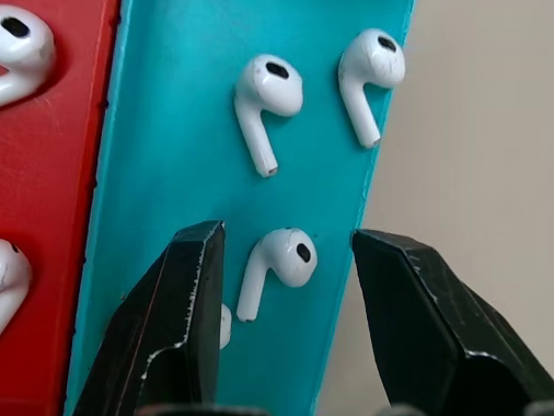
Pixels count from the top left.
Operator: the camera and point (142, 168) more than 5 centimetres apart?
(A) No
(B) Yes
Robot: B
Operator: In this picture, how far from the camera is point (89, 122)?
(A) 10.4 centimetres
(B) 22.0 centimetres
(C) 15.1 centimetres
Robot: A
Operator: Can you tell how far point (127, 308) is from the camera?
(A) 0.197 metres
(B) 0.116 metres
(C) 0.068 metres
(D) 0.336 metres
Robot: C
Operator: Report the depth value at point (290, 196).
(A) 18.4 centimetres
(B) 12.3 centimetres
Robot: B
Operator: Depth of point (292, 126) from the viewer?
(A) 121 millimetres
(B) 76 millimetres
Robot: A
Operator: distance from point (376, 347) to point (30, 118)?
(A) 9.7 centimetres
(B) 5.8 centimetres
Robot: A
